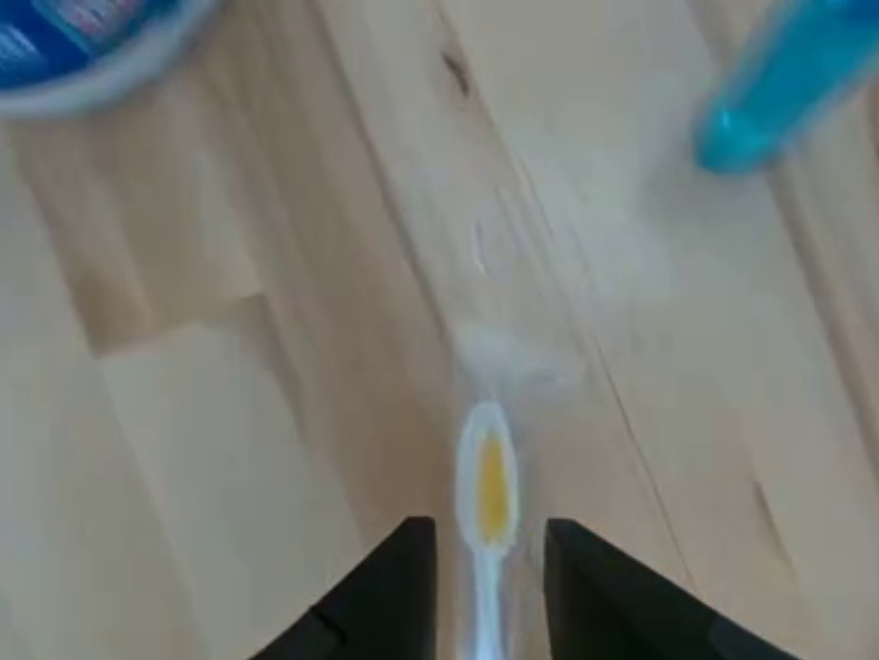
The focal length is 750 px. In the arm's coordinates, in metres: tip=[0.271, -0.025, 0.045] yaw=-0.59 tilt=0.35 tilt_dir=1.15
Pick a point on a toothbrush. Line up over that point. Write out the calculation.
Toothbrush: pixel (489, 506)
Where the gripper would land: (482, 498)
Error right in the picture ≈ 0.002 m
Error up in the picture ≈ -0.002 m
Picture right, in the arm's axes = (cos(yaw), sin(yaw)) = (cos(-0.59), sin(-0.59)) = (0.831, -0.556)
Picture up, in the arm's axes = (-sin(yaw), cos(yaw)) = (0.556, 0.831)
Move = error right × picture right + error up × picture up = 0.002 × (0.831, -0.556) + (-0.002) × (0.556, 0.831) = (0.001, -0.003) m
New position = tip + move = (0.271, -0.025) + (0.001, -0.003) = (0.272, -0.028) m
Length of the move = √(0.001² + (-0.003)²) = 0.003 m
Lined up already (within 0.02 m)? 0.003 < 0.02, so yes
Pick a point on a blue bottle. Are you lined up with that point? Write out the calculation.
Blue bottle: pixel (826, 42)
Where the gripper would land: (482, 498)
Error right in the picture ≈ 0.050 m
Error up in the picture ≈ 0.074 m
Picture right, in the arm's axes = (cos(yaw), sin(yaw)) = (cos(-0.59), sin(-0.59)) = (0.831, -0.556)
Picture up, in the arm's axes = (-sin(yaw), cos(yaw)) = (0.556, 0.831)
Move = error right × picture right + error up × picture up = 0.050 × (0.831, -0.556) + 0.074 × (0.556, 0.831) = (0.083, 0.034) m
New position = tip + move = (0.271, -0.025) + (0.083, 0.034) = (0.354, 0.009) m
Length of the move = √(0.083² + 0.034²) = 0.090 m
Lined up (within 0.02 m)? 0.090 ≥ 0.02, so no
